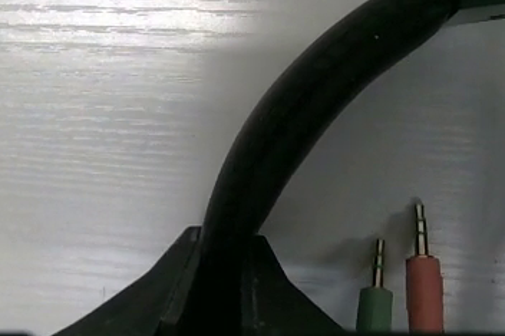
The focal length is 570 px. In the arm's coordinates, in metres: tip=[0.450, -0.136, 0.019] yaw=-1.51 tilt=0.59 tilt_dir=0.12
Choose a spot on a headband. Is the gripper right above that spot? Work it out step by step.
Headband: at (283, 125)
Where the gripper would land: (224, 243)
Gap right in the image ≈ 0.014 m
Gap up in the image ≈ 0.038 m
Image right, in the arm's axes = (cos(yaw), sin(yaw)) = (cos(-1.51), sin(-1.51)) = (0.061, -0.998)
Image up, in the arm's axes = (-sin(yaw), cos(yaw)) = (0.998, 0.061)
Move = gap right × image right + gap up × image up = 0.014 × (0.061, -0.998) + 0.038 × (0.998, 0.061) = (0.039, -0.012) m
New position = tip + move = (0.450, -0.136) + (0.039, -0.012) = (0.489, -0.148) m
Length of the move = √(0.039² + (-0.012)²) = 0.041 m
Lined up (within 0.02 m)? 0.041 ≥ 0.02, so no
